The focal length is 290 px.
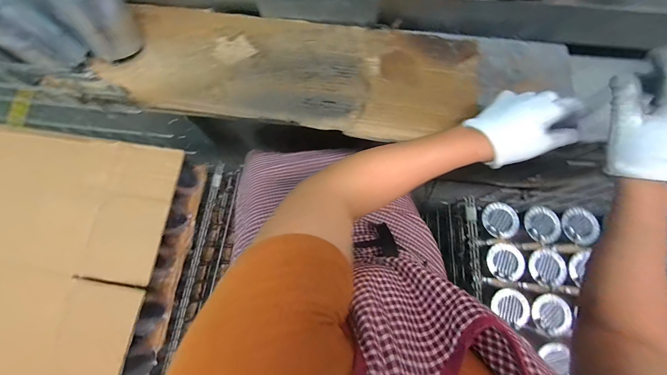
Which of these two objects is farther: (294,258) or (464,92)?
(464,92)

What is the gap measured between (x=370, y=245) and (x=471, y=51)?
1.220 ft

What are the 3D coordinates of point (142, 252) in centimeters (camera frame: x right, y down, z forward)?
(-37.8, 12.9, 56.7)

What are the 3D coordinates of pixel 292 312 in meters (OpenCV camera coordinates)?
(-0.024, 0.072, 0.165)

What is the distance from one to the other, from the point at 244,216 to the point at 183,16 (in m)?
0.39

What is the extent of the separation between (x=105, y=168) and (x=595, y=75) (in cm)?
96.8

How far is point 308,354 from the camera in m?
0.15

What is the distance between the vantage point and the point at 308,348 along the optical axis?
0.495 feet

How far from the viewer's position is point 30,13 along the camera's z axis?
1.390 feet

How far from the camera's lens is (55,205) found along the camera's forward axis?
0.60 m

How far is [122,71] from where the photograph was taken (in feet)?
1.64

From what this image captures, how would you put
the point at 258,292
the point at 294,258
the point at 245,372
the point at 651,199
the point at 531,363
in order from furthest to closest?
the point at 651,199
the point at 531,363
the point at 294,258
the point at 258,292
the point at 245,372

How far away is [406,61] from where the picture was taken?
493mm

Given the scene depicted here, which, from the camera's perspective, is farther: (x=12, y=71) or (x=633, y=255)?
(x=12, y=71)

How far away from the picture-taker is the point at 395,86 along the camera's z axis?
1.583 ft

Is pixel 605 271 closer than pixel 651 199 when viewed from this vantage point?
No

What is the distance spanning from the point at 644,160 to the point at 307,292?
40.5 centimetres

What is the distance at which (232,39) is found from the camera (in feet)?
1.68

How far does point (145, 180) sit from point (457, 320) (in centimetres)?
64.0

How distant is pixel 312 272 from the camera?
0.20 meters

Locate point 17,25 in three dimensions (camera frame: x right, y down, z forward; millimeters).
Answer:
(-461, -237, 419)

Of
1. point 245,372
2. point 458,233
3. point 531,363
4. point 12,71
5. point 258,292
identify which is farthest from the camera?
point 458,233

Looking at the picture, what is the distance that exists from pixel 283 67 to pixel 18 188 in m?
0.64
